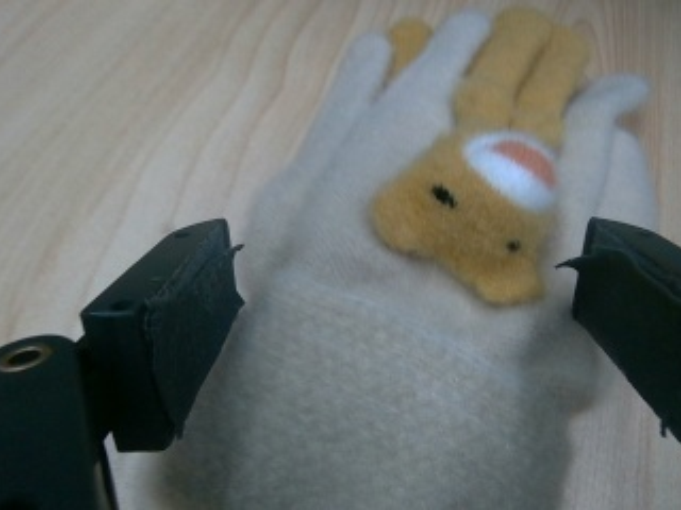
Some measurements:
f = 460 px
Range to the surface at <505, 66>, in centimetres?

Depth: 14.5 cm.

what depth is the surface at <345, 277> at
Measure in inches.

Roughly 3.9 in.

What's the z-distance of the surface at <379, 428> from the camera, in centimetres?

I'd estimate 8.6 cm.

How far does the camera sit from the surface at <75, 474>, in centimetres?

I'd say 4.8 cm.

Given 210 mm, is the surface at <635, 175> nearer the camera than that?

Yes.

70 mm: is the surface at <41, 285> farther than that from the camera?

Yes.

